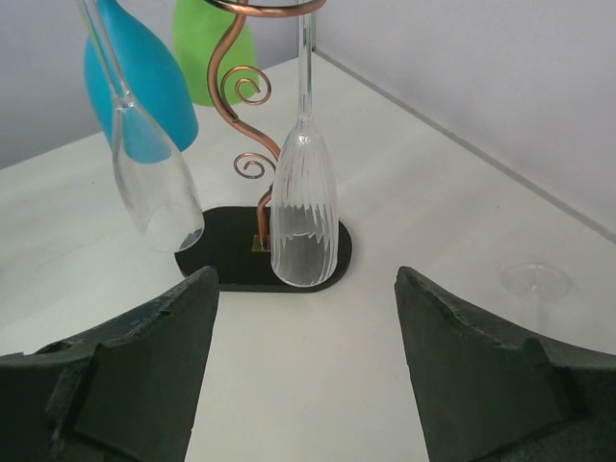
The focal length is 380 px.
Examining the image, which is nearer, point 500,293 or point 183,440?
point 183,440

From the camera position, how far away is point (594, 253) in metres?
0.493

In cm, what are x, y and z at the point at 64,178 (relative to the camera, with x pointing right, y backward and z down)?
(-36.9, -55.8, -7.8)

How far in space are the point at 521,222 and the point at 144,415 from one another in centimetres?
55.4

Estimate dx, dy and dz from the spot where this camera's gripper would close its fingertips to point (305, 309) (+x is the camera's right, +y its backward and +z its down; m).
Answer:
(-0.004, -0.284, 0.074)

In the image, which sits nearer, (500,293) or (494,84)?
(500,293)

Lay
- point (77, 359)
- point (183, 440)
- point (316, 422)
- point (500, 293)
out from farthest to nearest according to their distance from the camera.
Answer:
point (500, 293)
point (316, 422)
point (183, 440)
point (77, 359)

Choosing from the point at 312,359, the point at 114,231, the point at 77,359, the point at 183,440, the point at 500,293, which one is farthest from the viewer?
the point at 114,231

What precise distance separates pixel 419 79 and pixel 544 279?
0.403m

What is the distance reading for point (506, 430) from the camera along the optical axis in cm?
6.9

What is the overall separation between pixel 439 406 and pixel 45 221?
57.0 cm

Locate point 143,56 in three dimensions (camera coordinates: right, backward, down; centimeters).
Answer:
(-12.4, -27.7, -13.0)

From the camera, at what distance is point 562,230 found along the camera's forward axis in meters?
0.516

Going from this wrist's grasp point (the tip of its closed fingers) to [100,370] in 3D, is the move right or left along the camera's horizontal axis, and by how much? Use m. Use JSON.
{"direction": "left", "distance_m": 0.034}

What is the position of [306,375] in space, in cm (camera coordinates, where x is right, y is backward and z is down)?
(-0.5, -38.7, 14.9)

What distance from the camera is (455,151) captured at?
0.614 metres

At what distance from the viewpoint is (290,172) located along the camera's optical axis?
0.242 meters

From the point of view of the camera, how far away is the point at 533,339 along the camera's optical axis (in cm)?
8.0

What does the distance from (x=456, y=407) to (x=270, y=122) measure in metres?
0.616

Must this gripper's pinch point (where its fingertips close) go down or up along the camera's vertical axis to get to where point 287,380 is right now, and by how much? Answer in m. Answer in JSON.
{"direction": "down", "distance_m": 0.136}

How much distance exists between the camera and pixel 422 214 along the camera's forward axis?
527 millimetres

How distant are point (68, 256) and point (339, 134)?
43.7 cm

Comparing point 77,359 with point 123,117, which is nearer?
point 77,359

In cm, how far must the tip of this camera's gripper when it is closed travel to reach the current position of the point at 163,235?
19.7

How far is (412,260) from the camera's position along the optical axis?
0.478m

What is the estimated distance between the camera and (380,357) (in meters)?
0.400

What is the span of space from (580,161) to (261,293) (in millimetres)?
472
